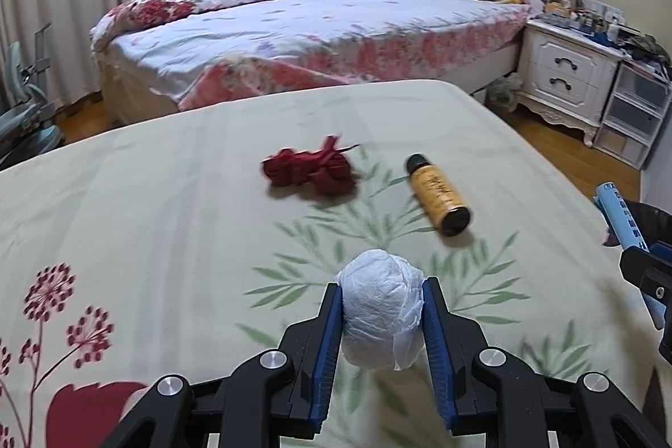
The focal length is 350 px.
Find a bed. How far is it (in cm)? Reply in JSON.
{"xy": [319, 25], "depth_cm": 74.7}
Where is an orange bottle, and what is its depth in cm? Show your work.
Position in the image: (439, 196)
Edge pixels: (420, 204), (451, 184)
Apparent size = √((451 - 420)² + (204 - 184)²) = 37 px
True size ≈ 2.6 cm
Depth = focal length · true size / apparent size = 350 · 2.6 / 37 = 24.6 cm
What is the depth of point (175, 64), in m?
0.60
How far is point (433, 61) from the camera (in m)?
1.02
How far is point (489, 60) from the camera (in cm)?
137.4
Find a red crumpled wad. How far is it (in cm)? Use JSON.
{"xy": [312, 169], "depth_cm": 24.0}
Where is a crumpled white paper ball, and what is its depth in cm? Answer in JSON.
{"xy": [379, 313], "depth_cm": 11.0}
